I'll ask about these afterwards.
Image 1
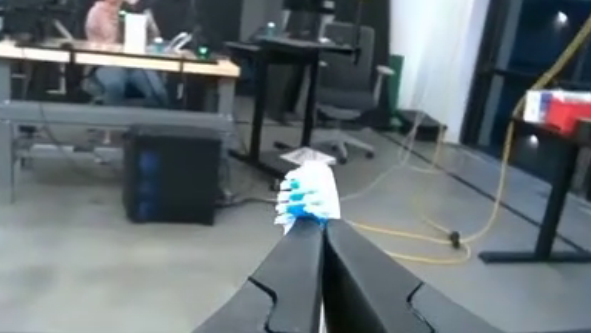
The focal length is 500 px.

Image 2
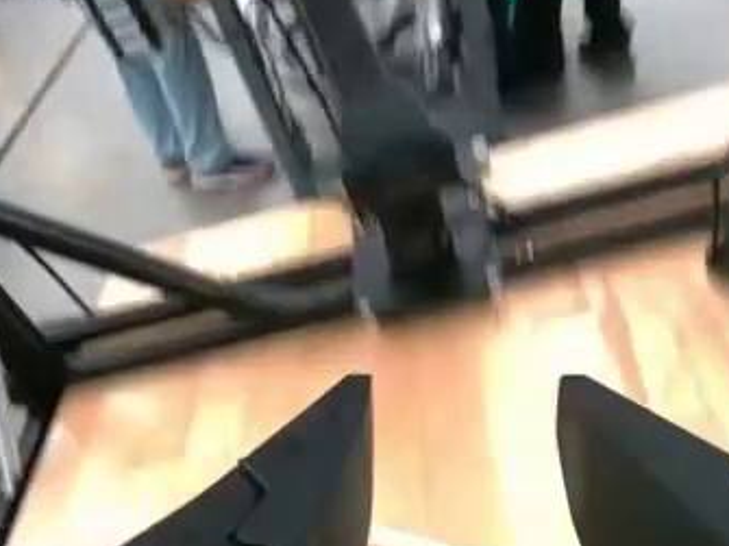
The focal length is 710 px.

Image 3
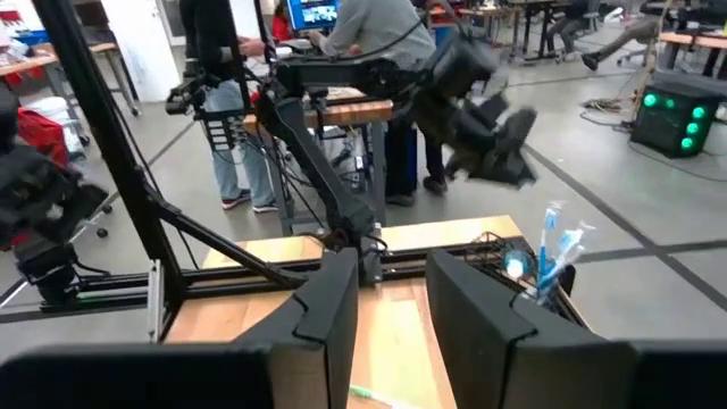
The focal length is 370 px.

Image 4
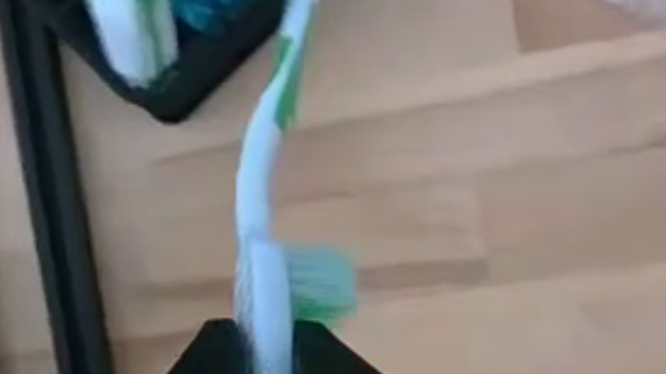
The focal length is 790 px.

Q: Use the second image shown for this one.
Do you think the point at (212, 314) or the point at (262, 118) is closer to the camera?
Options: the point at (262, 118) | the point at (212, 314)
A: the point at (212, 314)
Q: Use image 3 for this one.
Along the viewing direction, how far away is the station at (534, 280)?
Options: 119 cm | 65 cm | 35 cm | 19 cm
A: 65 cm
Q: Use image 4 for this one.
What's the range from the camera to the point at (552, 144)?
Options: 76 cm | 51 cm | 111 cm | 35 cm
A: 35 cm
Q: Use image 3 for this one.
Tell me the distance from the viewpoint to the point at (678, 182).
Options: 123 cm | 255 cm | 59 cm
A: 255 cm
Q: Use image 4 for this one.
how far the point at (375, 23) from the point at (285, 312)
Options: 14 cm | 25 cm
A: 25 cm
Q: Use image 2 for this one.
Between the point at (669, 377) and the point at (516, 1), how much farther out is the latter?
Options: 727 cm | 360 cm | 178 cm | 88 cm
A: 178 cm
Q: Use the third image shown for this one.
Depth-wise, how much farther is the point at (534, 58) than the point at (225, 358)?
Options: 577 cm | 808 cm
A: 577 cm
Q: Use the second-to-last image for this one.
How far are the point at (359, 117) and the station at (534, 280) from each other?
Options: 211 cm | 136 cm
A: 136 cm
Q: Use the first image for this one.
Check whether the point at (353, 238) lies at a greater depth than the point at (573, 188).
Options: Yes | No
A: No
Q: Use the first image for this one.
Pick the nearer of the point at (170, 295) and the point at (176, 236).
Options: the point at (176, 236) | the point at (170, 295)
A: the point at (170, 295)
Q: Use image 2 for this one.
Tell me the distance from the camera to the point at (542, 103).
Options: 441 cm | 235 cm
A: 235 cm
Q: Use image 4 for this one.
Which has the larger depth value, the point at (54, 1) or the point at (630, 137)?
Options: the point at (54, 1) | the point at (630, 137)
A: the point at (630, 137)
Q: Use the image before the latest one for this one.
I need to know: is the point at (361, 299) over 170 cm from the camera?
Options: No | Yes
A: No
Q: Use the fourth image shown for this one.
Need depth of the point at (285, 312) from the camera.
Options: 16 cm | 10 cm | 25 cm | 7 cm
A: 10 cm
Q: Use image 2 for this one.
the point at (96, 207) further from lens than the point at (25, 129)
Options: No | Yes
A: No
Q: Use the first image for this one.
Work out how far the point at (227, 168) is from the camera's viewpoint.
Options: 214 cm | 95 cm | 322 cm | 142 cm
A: 322 cm
